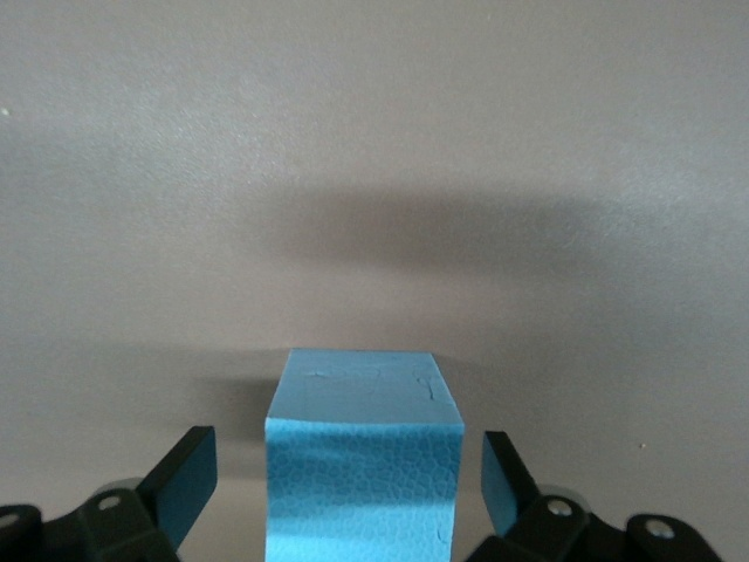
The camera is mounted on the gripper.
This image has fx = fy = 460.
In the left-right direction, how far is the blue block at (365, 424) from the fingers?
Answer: Right: 0.7 centimetres.
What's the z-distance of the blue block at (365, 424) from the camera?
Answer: About 12.5 centimetres.
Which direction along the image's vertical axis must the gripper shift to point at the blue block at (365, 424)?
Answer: Up.
